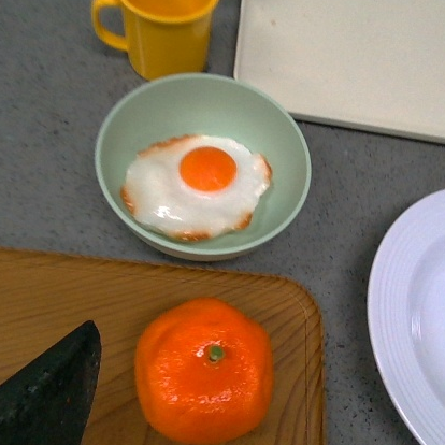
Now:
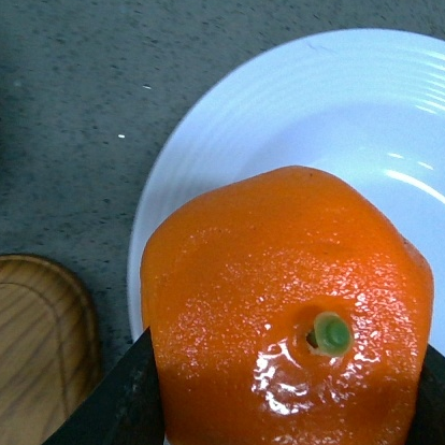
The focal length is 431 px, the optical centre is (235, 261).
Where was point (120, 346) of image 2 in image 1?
[333, 347]
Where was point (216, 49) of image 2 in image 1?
[398, 183]
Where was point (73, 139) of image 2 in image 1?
[314, 218]
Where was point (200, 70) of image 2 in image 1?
[388, 193]
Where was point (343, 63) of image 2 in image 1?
out of view
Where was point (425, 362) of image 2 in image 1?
on the gripper
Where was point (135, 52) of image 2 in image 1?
[351, 176]
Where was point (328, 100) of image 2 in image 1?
out of view
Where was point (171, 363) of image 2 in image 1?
moved
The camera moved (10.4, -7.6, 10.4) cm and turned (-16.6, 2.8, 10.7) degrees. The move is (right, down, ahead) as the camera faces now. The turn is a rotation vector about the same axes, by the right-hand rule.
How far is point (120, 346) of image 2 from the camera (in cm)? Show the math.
Match in image 1: (333, 347)
Lens distortion: small
With the camera's turn undone = (333, 347) rotated by (16.6, -2.8, -10.7) degrees = (313, 204)
Disparity in x = 313 - 120 = 193 px
Pixels from centre = 313 - 235 = 78 px
Depth = (focal length × move right - pixels from centre × move ahead) / disparity = (431 × 10.4 - 78 × 10.4) / 193 = (4482.4 - 811.2) / 193 = 3671.2 / 193 = 19.0 cm
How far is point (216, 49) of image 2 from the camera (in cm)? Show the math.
Match in image 1: (398, 183)
Lens distortion: small
With the camera's turn undone = (398, 183) rotated by (16.6, -2.8, -10.7) degrees = (360, 15)
Disparity in x = 360 - 216 = 144 px
Pixels from centre = 360 - 235 = 125 px
Depth = (focal length × move right - pixels from centre × move ahead) / disparity = (431 × 10.4 - 125 × 10.4) / 144 = (4482.4 - 1300) / 144 = 3182.4 / 144 = 22.1 cm
